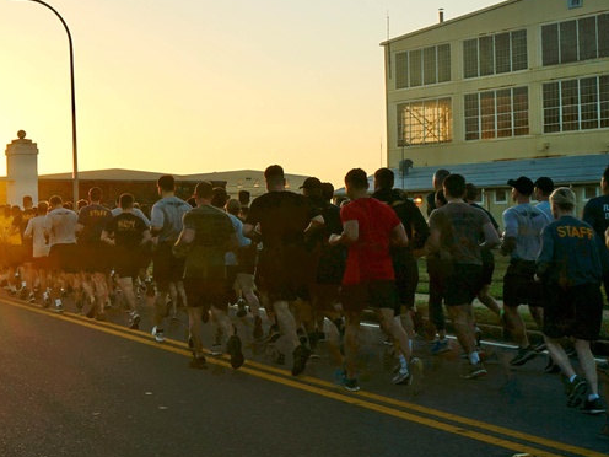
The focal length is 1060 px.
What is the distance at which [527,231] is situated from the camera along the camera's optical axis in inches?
453

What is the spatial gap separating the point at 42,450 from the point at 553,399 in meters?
4.31

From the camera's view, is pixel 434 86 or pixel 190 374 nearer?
pixel 190 374

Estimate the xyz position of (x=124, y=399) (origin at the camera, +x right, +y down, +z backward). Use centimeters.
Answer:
(-156, 149, -916)

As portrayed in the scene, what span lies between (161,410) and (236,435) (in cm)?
116

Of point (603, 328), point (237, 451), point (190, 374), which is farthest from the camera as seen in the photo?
point (603, 328)

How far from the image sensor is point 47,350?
1254 cm

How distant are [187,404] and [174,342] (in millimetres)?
4519

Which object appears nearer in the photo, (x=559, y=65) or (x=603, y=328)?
(x=603, y=328)

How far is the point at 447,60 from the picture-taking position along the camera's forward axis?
171ft

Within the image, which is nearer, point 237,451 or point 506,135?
point 237,451

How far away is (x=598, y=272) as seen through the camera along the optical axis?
870cm

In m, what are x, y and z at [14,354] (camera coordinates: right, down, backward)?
(-3.39, 1.48, -12.19)

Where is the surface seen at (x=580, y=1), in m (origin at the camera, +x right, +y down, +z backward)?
(11.63, -9.64, -46.80)

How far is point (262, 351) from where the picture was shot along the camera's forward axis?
41.4 feet

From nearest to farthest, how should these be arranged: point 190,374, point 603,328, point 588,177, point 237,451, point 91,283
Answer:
1. point 237,451
2. point 190,374
3. point 603,328
4. point 91,283
5. point 588,177

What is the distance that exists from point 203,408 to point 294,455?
1.88 m

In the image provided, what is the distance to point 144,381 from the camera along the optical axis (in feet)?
33.5

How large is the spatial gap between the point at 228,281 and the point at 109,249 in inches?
198

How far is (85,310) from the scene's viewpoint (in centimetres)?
1797

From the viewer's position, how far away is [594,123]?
4653 centimetres

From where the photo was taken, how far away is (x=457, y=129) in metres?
51.5

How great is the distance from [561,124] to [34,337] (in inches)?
1465
